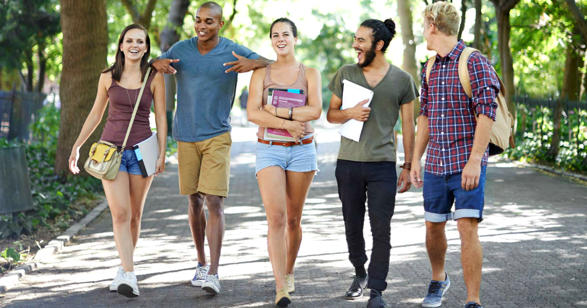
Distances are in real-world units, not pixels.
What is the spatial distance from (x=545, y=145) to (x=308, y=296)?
1236 cm

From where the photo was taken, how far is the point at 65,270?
684cm

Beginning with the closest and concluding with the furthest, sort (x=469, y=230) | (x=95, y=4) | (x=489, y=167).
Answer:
(x=469, y=230) → (x=95, y=4) → (x=489, y=167)

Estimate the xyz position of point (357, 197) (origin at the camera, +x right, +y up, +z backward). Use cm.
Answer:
(48, -33, -545)

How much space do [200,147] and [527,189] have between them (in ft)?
26.3

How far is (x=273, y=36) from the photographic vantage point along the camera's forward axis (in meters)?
5.55

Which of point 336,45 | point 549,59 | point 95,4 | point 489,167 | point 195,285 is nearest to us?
point 195,285

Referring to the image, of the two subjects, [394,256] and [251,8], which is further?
[251,8]

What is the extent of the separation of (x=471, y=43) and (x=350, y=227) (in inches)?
633

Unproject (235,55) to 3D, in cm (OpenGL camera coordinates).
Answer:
(-47, 80, -589)

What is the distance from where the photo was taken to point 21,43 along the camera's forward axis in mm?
29422

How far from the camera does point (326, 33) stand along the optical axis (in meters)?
48.8

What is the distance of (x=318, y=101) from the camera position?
553 centimetres

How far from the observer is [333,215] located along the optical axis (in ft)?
33.3

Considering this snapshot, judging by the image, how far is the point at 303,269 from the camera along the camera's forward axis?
6.69 metres

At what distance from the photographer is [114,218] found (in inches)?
230

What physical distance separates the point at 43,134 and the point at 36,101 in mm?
5483

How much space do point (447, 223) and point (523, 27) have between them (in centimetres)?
1502

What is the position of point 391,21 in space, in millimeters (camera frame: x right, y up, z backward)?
(728, 982, -5438)

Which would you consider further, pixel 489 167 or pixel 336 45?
pixel 336 45

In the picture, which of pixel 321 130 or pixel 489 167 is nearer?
pixel 489 167

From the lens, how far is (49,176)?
12344 mm

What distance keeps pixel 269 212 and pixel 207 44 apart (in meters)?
1.56
